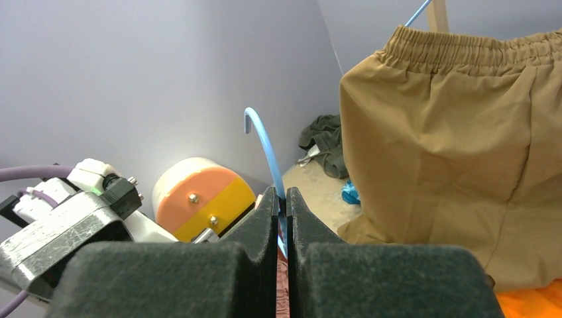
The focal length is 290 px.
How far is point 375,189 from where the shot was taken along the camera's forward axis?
444 millimetres

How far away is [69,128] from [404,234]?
719mm

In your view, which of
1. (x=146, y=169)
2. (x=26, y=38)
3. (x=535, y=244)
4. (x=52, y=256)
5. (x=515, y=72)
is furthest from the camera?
(x=146, y=169)

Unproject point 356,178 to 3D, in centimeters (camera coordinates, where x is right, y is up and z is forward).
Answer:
(10.9, -2.3, 44.5)

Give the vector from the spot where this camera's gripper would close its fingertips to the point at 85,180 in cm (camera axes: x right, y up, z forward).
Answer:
(-10.6, 0.6, 0.2)

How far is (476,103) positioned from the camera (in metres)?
0.290

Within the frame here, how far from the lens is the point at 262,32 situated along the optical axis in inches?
31.67

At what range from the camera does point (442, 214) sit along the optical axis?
0.439 metres

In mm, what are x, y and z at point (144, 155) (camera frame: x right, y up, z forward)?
(-360, 22, 728)

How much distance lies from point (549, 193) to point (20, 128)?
35.18 inches

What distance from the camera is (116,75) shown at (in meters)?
0.645

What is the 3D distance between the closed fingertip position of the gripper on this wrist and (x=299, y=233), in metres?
0.065

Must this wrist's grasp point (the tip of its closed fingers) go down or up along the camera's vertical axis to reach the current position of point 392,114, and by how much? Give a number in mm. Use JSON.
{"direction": "up", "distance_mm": 71}

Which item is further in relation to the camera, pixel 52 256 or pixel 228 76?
pixel 228 76

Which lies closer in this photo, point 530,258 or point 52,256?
point 52,256

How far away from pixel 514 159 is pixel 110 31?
753 millimetres

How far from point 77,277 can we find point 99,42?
29.32 inches

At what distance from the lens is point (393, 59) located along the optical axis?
304mm

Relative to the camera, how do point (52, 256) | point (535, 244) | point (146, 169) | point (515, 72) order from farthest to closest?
point (146, 169)
point (535, 244)
point (515, 72)
point (52, 256)

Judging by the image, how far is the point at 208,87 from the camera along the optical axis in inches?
30.16

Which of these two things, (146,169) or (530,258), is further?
(146,169)

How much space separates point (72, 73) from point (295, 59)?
0.573 metres

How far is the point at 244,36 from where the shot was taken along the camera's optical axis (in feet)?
2.555

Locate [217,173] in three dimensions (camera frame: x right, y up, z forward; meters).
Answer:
(-0.158, -0.023, 0.660)

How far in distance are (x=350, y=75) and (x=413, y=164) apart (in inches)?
5.49

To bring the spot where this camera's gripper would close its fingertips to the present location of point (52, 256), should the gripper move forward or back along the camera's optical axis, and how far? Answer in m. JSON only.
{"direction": "back", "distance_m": 0.032}

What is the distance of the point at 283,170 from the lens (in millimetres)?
976
